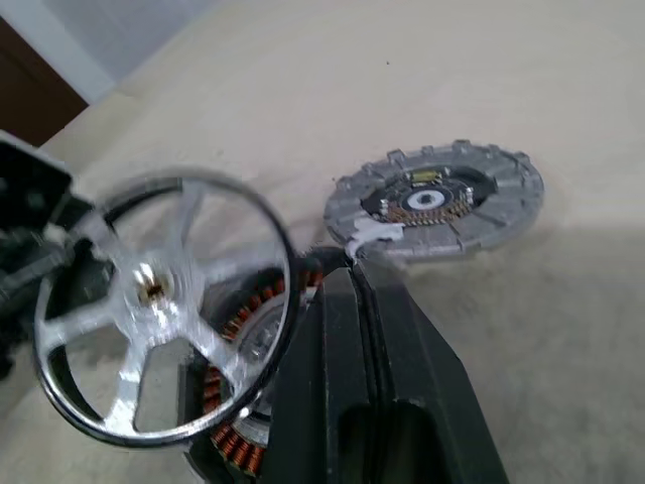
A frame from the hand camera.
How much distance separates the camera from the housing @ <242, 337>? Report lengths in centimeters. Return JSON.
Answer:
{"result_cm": 14.4}
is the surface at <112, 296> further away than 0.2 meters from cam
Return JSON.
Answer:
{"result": false}
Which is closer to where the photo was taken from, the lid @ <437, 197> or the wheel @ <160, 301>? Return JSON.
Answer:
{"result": "wheel"}
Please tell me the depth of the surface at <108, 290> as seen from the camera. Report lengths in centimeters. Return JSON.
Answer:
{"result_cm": 13.0}
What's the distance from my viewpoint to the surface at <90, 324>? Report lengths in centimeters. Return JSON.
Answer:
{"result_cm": 12.0}
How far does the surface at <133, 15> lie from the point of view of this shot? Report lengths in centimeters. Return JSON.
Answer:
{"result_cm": 92.2}
